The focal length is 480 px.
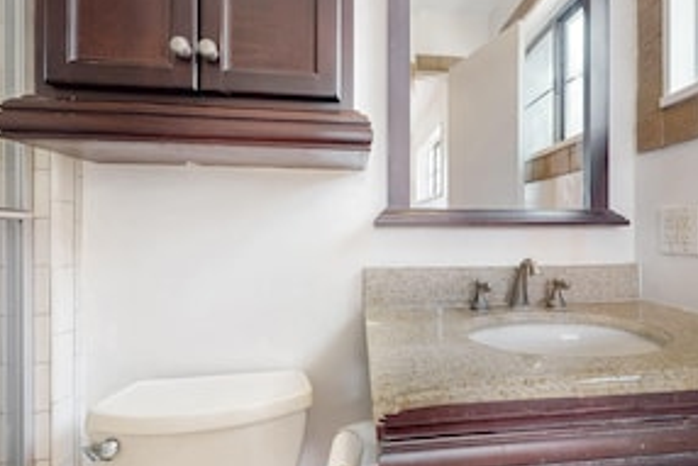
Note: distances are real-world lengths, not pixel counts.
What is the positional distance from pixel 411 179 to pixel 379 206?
0.35 feet

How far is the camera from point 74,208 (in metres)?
1.08

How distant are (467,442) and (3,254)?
1.06 metres

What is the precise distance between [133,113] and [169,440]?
0.63 metres

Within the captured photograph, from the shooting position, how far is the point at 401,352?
0.82 m

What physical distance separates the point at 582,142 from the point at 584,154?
0.03 meters

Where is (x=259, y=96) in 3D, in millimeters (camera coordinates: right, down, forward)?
(-188, -264, 919)

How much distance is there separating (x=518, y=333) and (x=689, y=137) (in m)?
0.60

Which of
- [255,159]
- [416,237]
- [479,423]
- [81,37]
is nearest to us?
[479,423]

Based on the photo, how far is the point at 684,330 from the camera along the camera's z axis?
1.02m

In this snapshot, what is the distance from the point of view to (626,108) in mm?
1413

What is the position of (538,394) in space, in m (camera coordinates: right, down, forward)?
(0.23, 0.21, 0.66)

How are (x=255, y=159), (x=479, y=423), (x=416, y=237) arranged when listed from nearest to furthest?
1. (x=479, y=423)
2. (x=255, y=159)
3. (x=416, y=237)

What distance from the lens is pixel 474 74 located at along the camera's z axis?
4.28 feet

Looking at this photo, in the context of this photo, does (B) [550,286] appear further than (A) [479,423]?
Yes

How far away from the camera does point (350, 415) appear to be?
124 cm

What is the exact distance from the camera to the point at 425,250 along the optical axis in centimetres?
128

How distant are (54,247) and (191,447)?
540 millimetres

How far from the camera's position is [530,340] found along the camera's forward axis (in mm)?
1143

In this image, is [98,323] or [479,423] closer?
[479,423]

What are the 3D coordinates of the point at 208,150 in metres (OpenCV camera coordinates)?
(-0.30, -0.17, 0.96)

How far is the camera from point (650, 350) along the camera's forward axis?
0.91 meters

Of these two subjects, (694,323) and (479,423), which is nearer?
(479,423)
